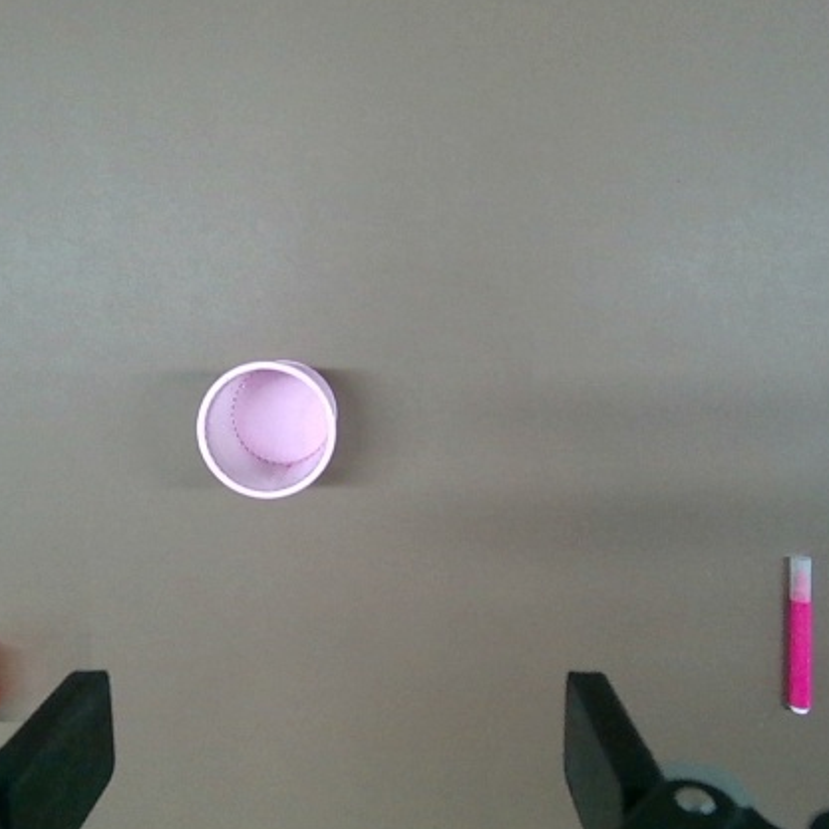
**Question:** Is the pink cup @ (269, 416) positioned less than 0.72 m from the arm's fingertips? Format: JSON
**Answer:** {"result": true}

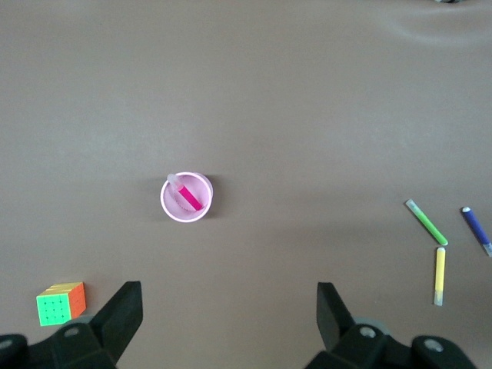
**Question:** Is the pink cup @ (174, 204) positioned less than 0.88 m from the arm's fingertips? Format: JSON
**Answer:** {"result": true}

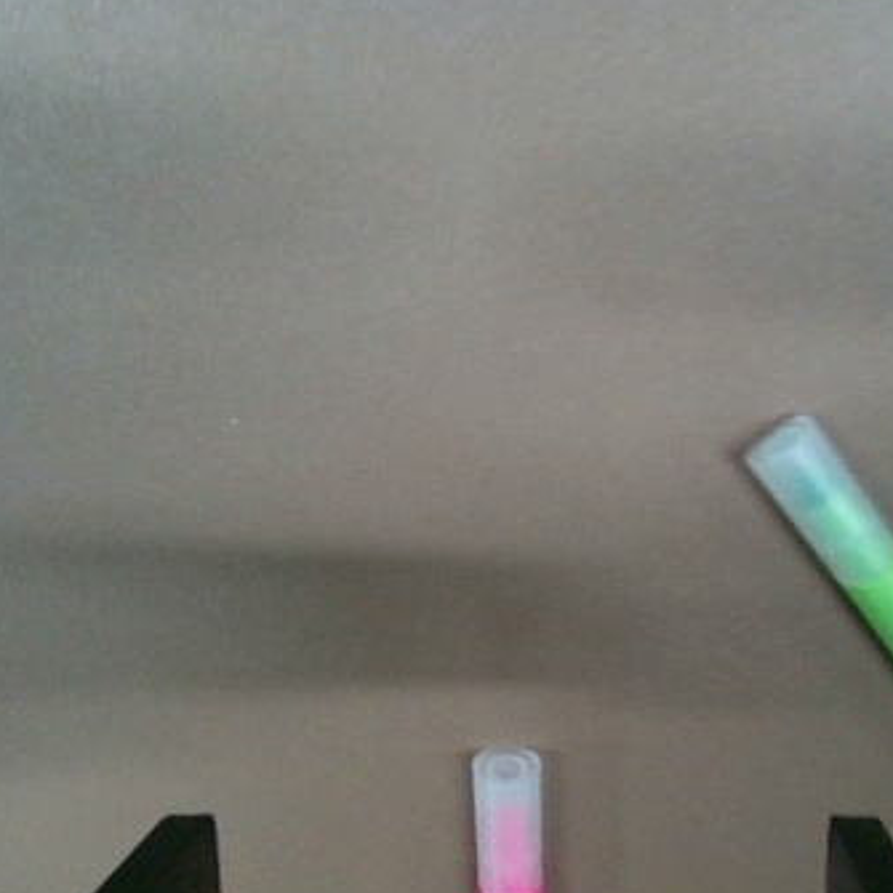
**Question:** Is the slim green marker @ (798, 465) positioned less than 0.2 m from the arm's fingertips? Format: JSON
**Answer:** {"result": true}

